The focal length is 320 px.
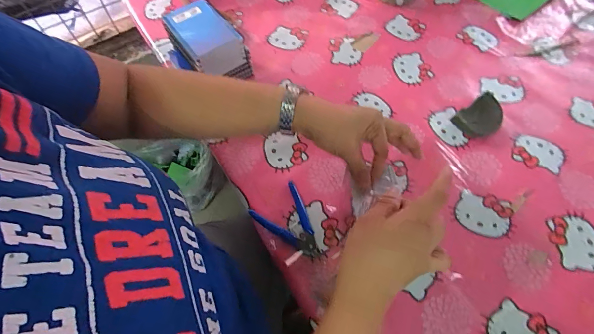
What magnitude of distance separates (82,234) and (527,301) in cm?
51.3

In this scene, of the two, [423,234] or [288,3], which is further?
[288,3]

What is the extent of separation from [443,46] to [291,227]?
0.507 metres

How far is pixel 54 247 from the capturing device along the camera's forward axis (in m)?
0.179

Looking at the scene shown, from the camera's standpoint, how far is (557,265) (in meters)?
0.455

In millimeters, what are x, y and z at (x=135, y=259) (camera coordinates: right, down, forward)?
(-106, 60, 213)

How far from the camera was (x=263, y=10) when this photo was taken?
765mm

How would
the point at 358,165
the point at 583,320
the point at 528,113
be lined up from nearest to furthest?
the point at 358,165, the point at 583,320, the point at 528,113

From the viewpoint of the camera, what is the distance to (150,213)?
242 millimetres

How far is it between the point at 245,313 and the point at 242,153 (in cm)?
28.6

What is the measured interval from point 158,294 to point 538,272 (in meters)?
0.491

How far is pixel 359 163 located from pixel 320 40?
17.11 inches

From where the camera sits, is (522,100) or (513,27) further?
(513,27)

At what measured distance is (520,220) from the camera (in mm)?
489

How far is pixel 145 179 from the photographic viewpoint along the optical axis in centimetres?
25.9

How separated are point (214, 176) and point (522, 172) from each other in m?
0.974

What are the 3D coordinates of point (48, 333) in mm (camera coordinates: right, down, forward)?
(-121, 81, 158)

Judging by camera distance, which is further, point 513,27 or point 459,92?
point 513,27

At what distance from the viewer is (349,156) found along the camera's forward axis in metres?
0.365

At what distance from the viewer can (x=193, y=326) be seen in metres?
0.213

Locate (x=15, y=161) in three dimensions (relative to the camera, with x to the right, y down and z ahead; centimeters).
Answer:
(-16.9, -0.3, 19.4)

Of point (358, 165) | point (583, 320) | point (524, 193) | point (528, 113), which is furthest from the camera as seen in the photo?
point (528, 113)

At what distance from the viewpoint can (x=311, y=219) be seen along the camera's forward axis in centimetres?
50.1
